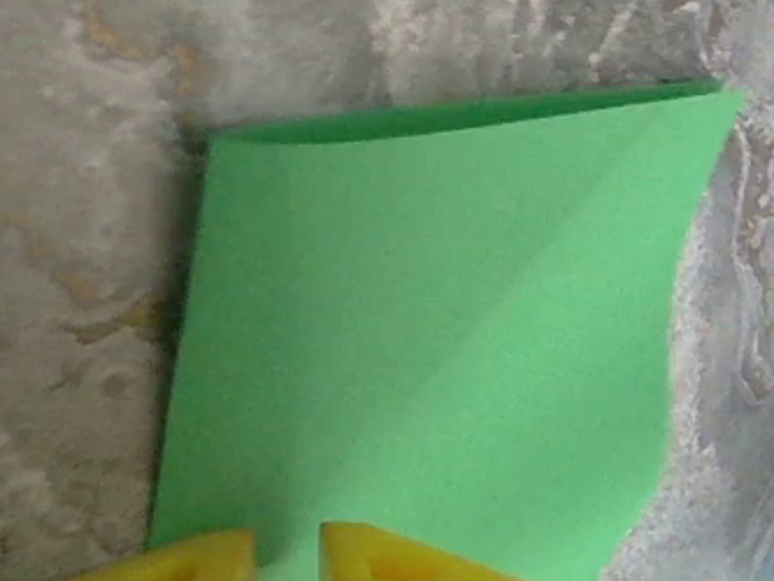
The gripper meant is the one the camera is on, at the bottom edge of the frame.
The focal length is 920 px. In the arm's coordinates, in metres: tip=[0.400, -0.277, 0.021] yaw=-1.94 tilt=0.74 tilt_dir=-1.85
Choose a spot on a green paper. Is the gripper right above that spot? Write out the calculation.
Green paper: at (424, 352)
Spot straight below the gripper: (265, 566)
Gap right in the image ≈ 0.023 m
Gap up in the image ≈ 0.016 m
Image right, in the arm's axes = (cos(yaw), sin(yaw)) = (cos(-1.94), sin(-1.94)) = (-0.361, -0.933)
Image up, in the arm's axes = (-sin(yaw), cos(yaw)) = (0.933, -0.361)
Move = gap right × image right + gap up × image up = 0.023 × (-0.361, -0.933) + 0.016 × (0.933, -0.361) = (0.007, -0.027) m
Goal = tip + move = (0.400, -0.277) + (0.007, -0.027) = (0.407, -0.304) m
Length of the move = √(0.007² + (-0.027)²) = 0.028 m
Lined up (within 0.02 m)? 0.028 ≥ 0.02, so no
